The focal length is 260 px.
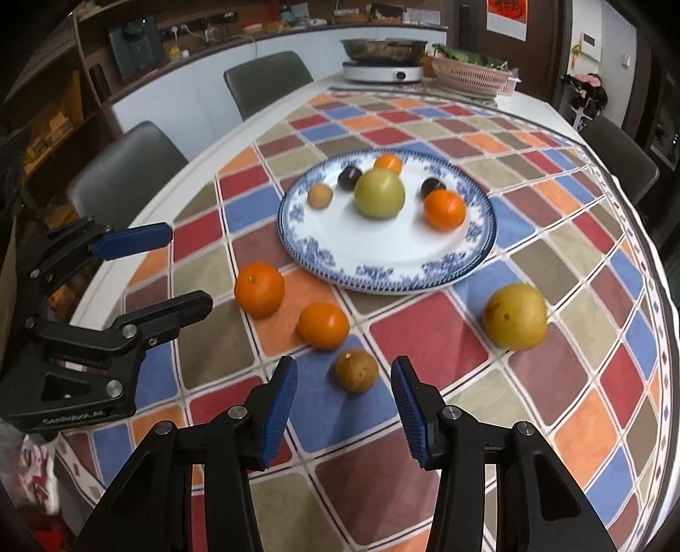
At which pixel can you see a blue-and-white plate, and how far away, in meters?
(383, 263), 0.210 meters

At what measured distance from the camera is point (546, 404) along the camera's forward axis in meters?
0.138

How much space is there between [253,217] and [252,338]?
14.6cm

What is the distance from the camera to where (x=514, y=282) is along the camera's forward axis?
19.6 centimetres

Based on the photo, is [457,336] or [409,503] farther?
[457,336]

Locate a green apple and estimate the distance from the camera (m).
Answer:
(379, 193), 0.217 m

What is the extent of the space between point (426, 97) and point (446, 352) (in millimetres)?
614

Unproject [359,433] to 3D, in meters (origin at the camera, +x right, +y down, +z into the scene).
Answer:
(0.010, 0.089, 0.149)

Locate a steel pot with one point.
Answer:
(385, 60)

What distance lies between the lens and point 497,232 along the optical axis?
0.227 m

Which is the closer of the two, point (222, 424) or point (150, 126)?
point (222, 424)

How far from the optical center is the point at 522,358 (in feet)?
0.525

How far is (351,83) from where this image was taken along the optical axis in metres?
0.590

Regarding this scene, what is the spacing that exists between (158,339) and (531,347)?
217 millimetres

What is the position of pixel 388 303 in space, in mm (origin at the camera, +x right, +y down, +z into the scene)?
(34, 9, 197)

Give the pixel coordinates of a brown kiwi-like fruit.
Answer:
[356, 370]

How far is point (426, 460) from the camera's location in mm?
65

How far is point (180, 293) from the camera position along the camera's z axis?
0.738 feet

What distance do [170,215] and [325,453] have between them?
356 mm

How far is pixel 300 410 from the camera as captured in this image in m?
0.161

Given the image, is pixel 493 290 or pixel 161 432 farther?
pixel 493 290

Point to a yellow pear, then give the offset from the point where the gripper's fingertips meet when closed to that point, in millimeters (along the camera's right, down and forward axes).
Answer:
(514, 316), offset (105, -21, 9)
